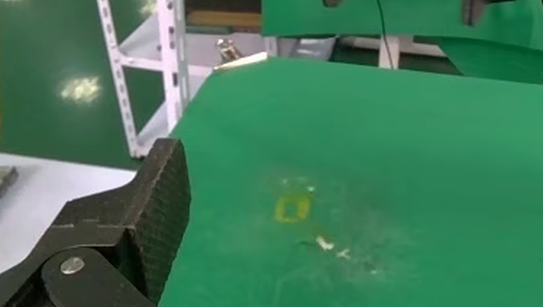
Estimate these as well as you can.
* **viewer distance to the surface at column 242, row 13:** 6.6 feet
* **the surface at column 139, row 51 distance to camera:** 6.3 feet
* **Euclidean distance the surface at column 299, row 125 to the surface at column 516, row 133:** 0.8 feet
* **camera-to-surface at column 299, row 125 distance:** 2.4 feet
